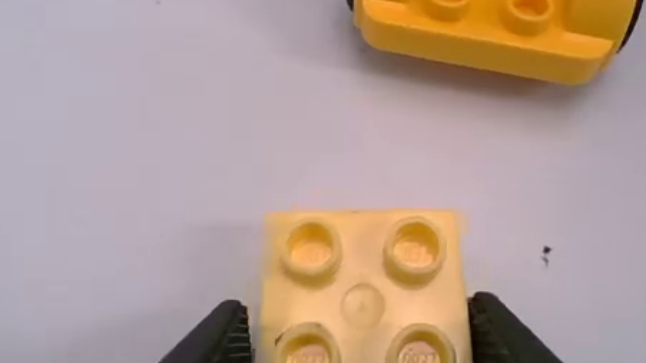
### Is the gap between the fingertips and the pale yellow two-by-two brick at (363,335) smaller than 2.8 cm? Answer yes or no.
Yes

